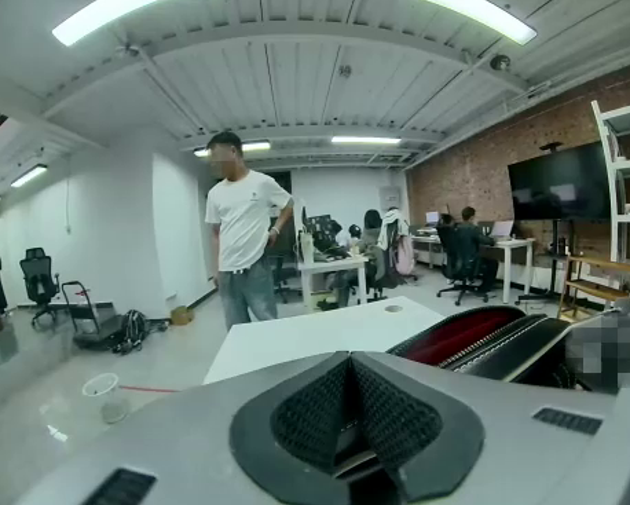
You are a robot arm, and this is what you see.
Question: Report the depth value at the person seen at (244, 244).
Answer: 1.25 m from the camera.

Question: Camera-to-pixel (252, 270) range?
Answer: I'd say 1.28 m.

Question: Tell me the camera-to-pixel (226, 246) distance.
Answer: I'd say 1.27 m.

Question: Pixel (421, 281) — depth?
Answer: It's 3.28 m away.

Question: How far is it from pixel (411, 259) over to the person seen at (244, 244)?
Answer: 1.73 m or so.

